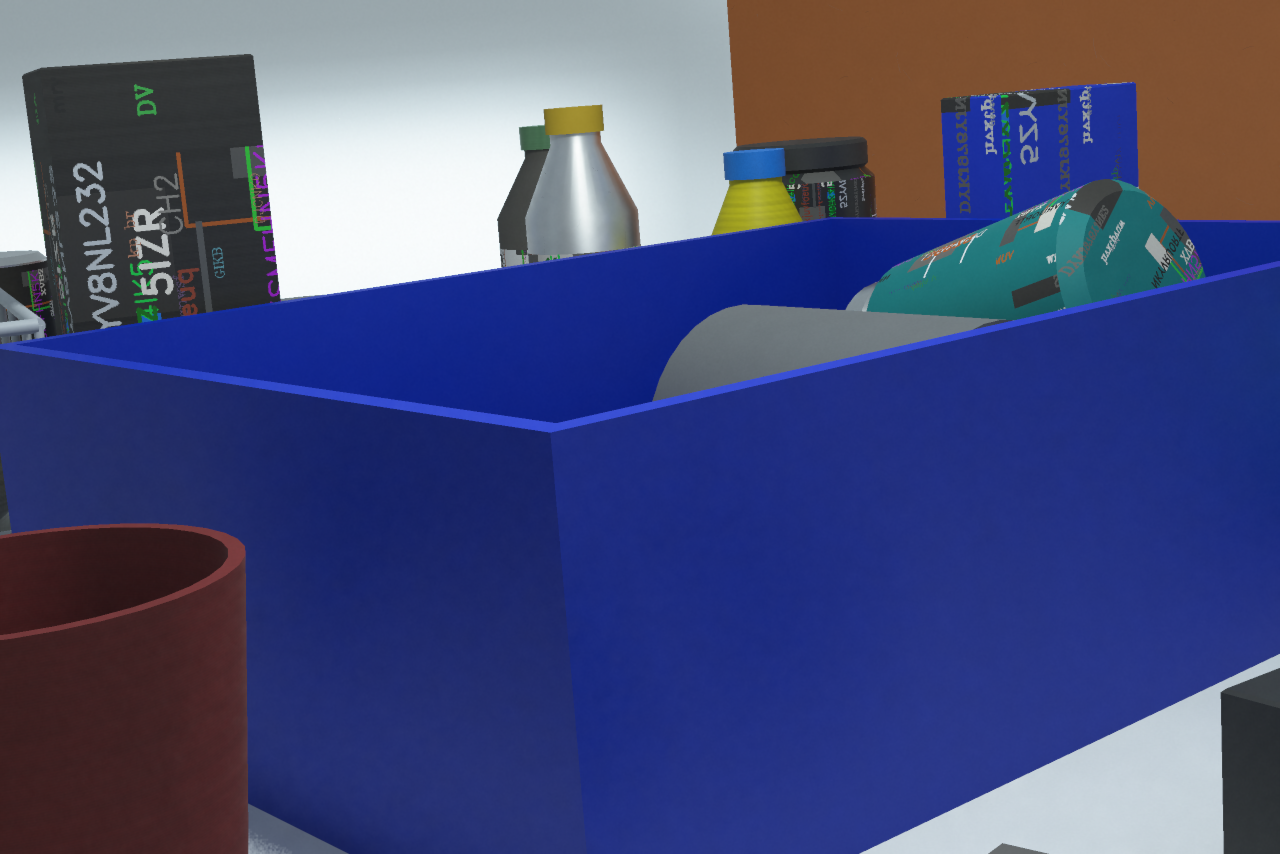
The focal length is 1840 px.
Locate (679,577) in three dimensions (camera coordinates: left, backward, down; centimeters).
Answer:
(-0.9, -40.2, 3.3)

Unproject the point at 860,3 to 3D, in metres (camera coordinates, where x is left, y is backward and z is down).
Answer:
(-0.192, -1.607, -0.369)

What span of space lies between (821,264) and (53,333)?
438 millimetres

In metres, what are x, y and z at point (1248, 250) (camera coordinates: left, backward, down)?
(-0.226, -0.686, -0.066)

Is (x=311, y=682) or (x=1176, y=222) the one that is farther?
(x=1176, y=222)

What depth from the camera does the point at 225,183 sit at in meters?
0.66

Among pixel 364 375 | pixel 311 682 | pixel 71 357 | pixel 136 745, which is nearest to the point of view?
pixel 136 745

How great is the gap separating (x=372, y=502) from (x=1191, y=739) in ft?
0.78

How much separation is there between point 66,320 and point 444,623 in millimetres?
313

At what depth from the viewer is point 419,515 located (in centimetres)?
41.8

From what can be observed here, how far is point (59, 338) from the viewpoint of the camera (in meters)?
0.61

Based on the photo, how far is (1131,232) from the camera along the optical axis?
0.61 meters

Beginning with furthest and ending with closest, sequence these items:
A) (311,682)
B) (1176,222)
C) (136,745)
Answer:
(1176,222)
(311,682)
(136,745)

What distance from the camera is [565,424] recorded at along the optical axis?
1.256 ft

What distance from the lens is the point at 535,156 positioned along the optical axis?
41.16 inches

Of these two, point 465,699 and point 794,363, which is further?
point 794,363

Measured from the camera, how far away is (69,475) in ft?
1.86

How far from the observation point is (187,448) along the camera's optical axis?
502 mm

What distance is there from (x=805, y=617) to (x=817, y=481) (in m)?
0.03

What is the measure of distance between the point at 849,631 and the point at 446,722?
0.320ft

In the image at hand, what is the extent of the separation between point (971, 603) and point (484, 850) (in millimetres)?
139

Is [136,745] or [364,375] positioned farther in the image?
[364,375]

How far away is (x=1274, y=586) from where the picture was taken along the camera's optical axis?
22.22 inches
